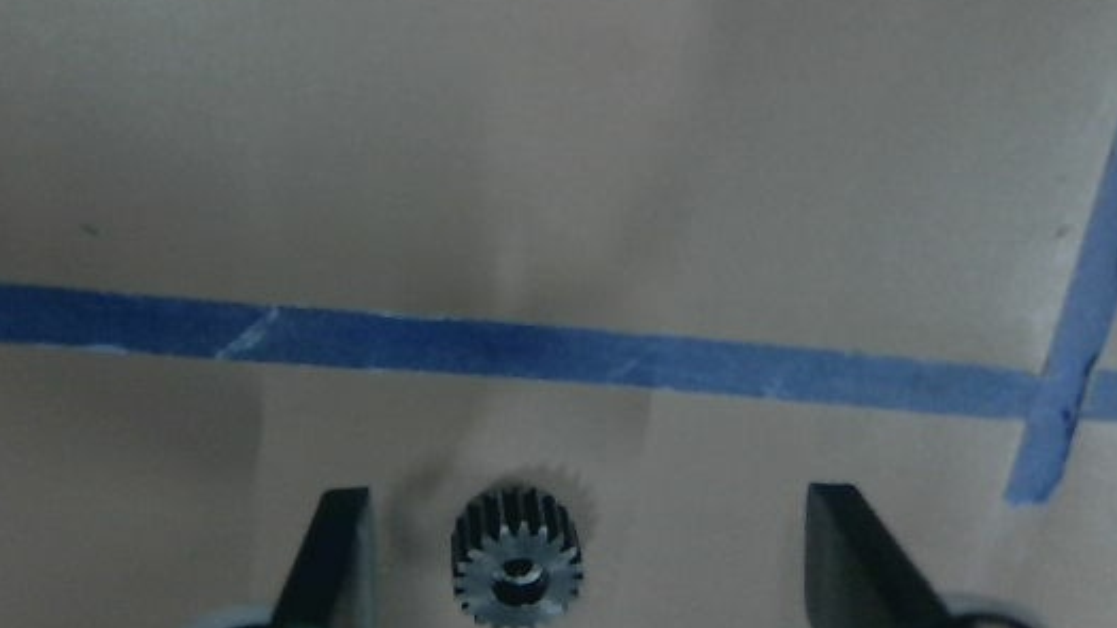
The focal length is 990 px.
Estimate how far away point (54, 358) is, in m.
0.15
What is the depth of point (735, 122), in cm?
15.2
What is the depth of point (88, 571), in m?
0.17
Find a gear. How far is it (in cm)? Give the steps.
Position in the image: (515, 543)
Edge pixels: (452, 560), (579, 560)
Span in the image = 579 - 452 = 127 px
Real span ≈ 2.1 cm
Depth = focal length · real span / span in the image = 990 · 2.1 / 127 = 16.4 cm
